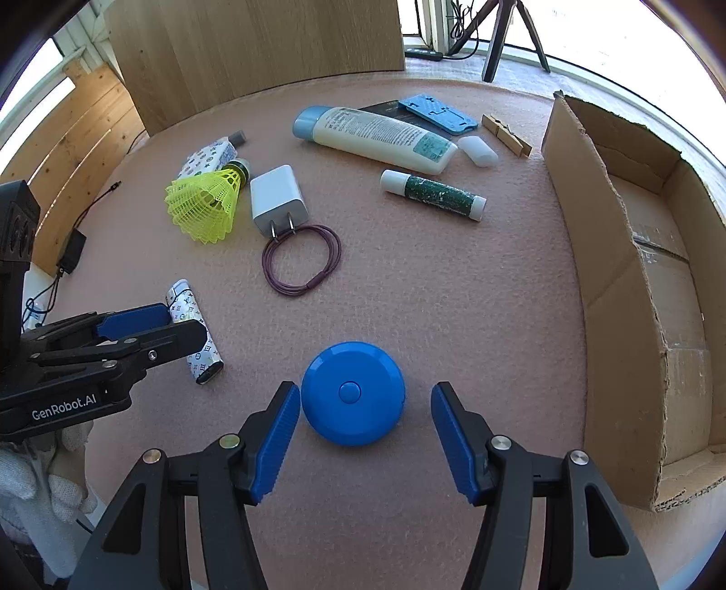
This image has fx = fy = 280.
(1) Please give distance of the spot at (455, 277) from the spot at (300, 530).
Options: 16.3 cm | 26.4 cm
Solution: 16.3 cm
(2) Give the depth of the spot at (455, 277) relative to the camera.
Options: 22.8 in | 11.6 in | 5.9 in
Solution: 5.9 in
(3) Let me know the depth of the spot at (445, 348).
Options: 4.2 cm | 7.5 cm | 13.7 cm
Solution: 13.7 cm
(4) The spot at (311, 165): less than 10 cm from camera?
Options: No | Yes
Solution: No
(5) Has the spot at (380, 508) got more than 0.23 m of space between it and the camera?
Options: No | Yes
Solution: No
